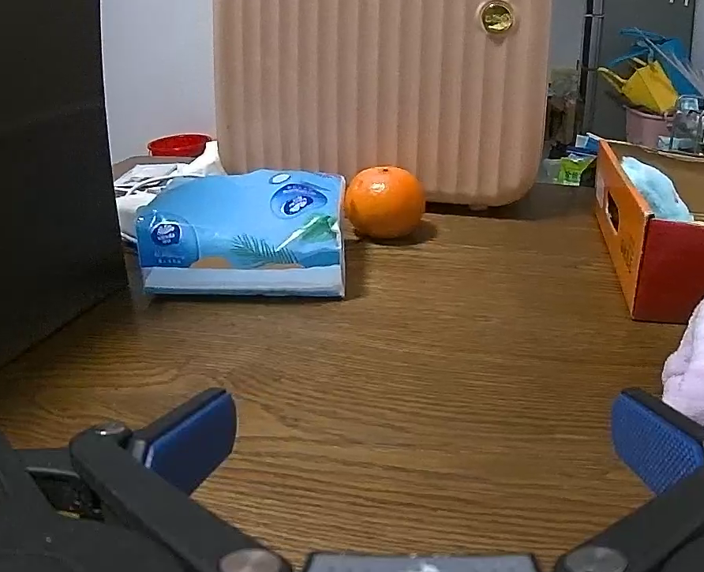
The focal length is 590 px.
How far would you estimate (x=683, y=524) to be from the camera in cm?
6.4

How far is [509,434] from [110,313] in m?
0.26

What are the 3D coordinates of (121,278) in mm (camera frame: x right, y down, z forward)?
(-161, -3, 388)

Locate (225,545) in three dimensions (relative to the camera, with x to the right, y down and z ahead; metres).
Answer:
(-0.016, 0.032, 0.068)

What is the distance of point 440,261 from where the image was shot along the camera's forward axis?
0.43 m

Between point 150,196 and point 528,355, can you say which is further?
point 150,196

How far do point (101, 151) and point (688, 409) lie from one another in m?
0.36

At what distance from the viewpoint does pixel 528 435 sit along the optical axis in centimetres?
25.6

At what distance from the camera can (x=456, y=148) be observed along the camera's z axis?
0.48 metres

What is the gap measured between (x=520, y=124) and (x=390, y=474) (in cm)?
33.4

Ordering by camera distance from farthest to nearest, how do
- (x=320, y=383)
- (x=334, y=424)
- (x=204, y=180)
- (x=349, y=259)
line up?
1. (x=349, y=259)
2. (x=204, y=180)
3. (x=320, y=383)
4. (x=334, y=424)

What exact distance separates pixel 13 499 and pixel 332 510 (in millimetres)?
165

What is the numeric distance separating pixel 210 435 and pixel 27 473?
0.05 m

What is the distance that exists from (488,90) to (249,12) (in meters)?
0.22

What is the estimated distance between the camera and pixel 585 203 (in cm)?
54.2

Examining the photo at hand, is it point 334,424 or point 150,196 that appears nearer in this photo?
point 334,424

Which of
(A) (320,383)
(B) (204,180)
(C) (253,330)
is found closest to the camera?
(A) (320,383)

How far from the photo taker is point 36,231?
0.31 meters

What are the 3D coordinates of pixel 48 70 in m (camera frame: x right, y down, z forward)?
(-0.178, -0.118, 0.290)

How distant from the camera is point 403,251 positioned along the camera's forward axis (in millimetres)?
444

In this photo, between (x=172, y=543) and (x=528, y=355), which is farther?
(x=528, y=355)

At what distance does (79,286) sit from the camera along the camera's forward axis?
0.35m

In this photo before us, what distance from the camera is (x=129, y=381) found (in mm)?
299
